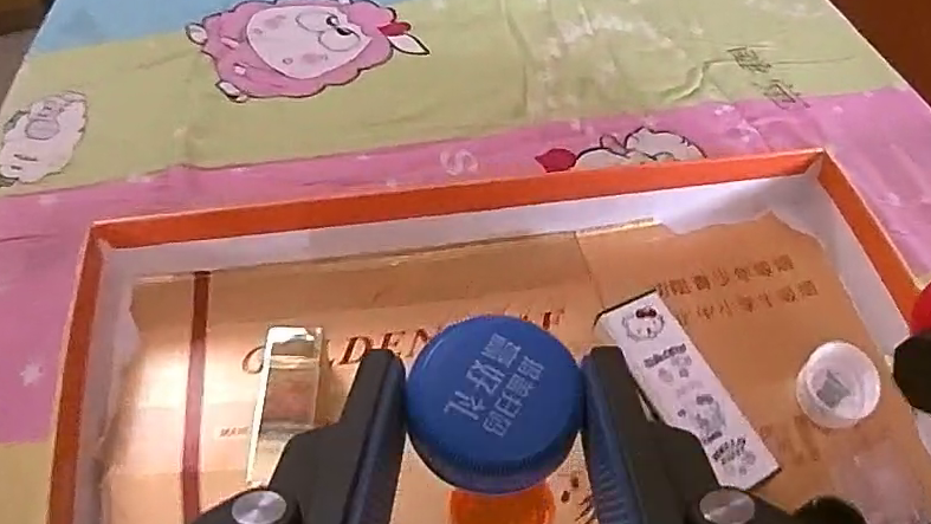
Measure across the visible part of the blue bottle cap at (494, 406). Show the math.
Physical size ≈ 3.0 cm
Edge pixels: (491, 315), (498, 496)
Size in the image = sqrt((498 - 491)^2 + (496 - 315)^2) = 181 px
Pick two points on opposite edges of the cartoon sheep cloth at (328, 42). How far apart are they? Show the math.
Physical size ≈ 11.4 cm
Edge pixels: (208, 59), (410, 31)
Size in the image = sqrt((410 - 208)^2 + (59 - 31)^2) = 204 px
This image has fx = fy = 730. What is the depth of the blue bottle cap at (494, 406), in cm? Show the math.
Distance = focal length * physical size / size in the image = 730 * 3.0 / 181 = 12.1 cm
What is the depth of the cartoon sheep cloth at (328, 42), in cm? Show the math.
Distance = focal length * physical size / size in the image = 730 * 11.4 / 204 = 40.8 cm
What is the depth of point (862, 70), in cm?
41.0
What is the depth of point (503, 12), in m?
0.413
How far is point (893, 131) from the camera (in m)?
0.367
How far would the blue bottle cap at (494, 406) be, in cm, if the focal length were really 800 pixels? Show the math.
Distance = focal length * physical size / size in the image = 800 * 3.0 / 181 = 13.3 cm
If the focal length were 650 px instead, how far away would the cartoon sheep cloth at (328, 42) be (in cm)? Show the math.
Distance = focal length * physical size / size in the image = 650 * 11.4 / 204 = 36.3 cm
